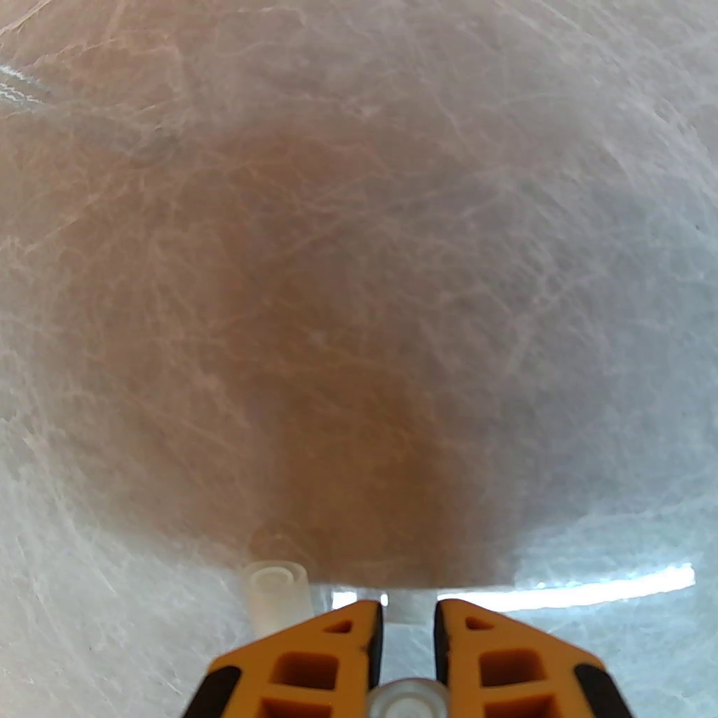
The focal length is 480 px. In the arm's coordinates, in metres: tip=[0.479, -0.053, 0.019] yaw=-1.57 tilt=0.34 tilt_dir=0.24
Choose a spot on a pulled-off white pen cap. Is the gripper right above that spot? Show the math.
Pulled-off white pen cap: at (277, 589)
Where the gripper would land: (374, 573)
Gap right in the image ~ -0.023 m
Gap up in the image ~ -0.004 m
Image right, in the arm's axes = (cos(yaw), sin(yaw)) = (cos(-1.57), sin(-1.57)) = (0.001, -1.000)
Image up, in the arm's axes = (-sin(yaw), cos(yaw)) = (1.000, 0.001)
Move = gap right * image right + gap up * image up = -0.023 * (0.001, -1.000) + (-0.004) * (1.000, 0.001) = (-0.004, 0.023) m
Target = tip + move = (0.479, -0.053) + (-0.004, 0.023) = (0.475, -0.030) m
Length of the move = sqrt((-0.004)**2 + 0.023**2) = 0.023 m
Lined up (within 0.02 m)? 0.023 >= 0.02, so no
